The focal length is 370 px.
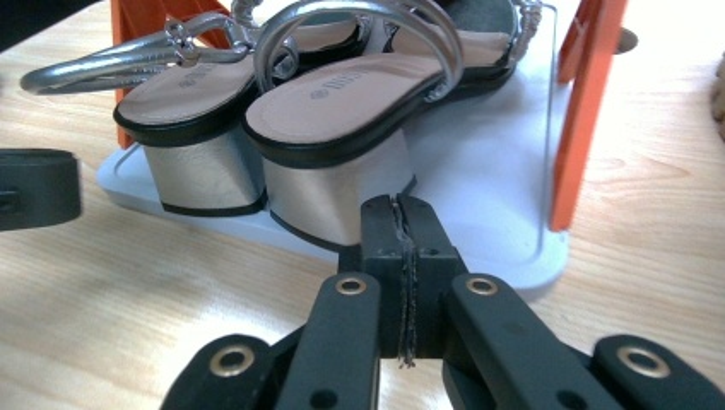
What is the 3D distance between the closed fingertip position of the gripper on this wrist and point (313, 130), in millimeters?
39

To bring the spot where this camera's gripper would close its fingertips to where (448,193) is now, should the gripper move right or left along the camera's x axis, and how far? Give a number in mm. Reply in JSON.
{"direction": "right", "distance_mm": 30}

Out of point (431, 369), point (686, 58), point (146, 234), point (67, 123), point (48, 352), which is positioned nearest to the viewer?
point (431, 369)

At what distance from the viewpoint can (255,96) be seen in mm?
151

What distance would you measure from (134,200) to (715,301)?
254mm

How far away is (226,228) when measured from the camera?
17.5 cm

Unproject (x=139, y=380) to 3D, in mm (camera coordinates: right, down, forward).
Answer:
(-83, 66, 137)

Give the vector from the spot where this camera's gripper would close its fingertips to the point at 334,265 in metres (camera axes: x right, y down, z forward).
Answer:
(-0.021, 0.020, 0.047)

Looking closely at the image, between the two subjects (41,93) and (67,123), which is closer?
(41,93)

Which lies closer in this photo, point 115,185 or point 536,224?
point 536,224

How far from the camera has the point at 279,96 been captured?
13.8cm

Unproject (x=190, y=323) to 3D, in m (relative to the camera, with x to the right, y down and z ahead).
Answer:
(-0.069, 0.048, 0.150)

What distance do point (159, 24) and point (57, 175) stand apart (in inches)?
5.48

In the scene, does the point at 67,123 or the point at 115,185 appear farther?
the point at 67,123

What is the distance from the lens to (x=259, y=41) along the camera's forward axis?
13.7 centimetres

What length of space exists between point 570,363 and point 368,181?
9.3 cm

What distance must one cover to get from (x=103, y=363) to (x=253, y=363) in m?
0.13

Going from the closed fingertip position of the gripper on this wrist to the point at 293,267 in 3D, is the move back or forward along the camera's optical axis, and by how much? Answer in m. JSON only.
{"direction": "forward", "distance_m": 0.049}

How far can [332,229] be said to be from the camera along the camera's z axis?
141 mm

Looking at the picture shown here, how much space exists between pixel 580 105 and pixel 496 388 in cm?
11.7

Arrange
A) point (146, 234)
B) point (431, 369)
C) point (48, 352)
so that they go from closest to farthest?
point (431, 369), point (48, 352), point (146, 234)

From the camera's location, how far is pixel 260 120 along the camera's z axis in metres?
0.13

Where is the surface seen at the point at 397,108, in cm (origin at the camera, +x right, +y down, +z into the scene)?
(1.3, -3.4, 13.1)

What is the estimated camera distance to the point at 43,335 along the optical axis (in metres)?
0.15

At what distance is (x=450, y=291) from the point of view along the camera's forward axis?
0.227 ft

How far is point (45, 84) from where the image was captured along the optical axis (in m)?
0.13

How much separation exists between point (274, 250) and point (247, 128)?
0.06 metres
